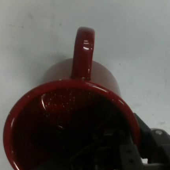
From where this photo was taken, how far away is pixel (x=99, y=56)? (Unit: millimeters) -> About 282 mm from the camera.
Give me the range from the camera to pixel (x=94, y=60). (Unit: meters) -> Maybe 0.284 m.
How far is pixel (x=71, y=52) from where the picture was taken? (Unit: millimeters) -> 285 mm.
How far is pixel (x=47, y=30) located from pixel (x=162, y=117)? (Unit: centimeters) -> About 17.4 cm, straight-line.
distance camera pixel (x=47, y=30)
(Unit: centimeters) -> Depth: 28.2 cm.
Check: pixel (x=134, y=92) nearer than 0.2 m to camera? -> no
